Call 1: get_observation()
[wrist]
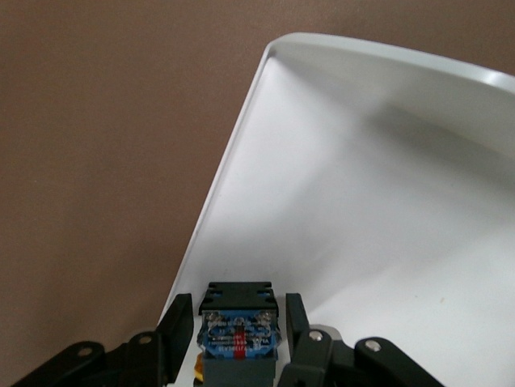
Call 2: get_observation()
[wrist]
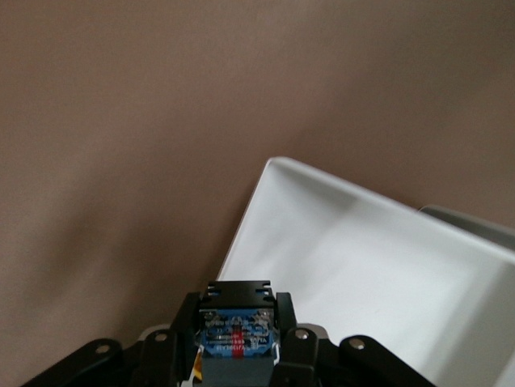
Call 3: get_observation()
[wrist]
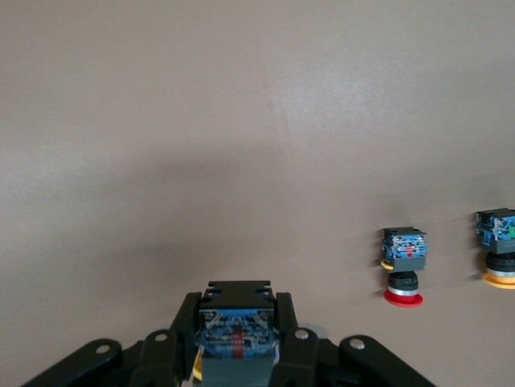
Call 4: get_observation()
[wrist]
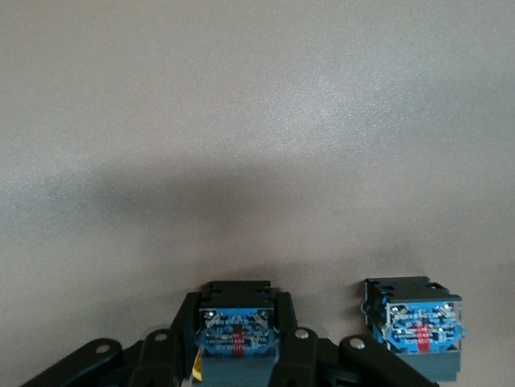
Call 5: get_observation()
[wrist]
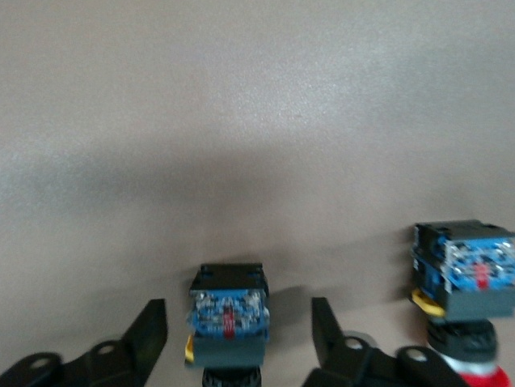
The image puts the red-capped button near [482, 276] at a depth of 13.2cm.
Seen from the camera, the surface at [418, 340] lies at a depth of 16.8cm.
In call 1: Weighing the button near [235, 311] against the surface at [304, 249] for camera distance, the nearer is the button near [235, 311].
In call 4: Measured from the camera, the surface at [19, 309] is 15.8cm away.
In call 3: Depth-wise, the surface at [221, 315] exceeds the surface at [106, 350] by 2.8cm.
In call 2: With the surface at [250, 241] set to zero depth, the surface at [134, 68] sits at 4.2cm.
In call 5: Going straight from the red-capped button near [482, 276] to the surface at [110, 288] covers 17.5cm.
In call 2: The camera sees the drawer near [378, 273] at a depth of 25.2cm.
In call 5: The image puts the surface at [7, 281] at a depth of 15.8cm.
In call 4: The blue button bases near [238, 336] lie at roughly 13.8cm from the camera.
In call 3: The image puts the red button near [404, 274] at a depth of 31.6cm.
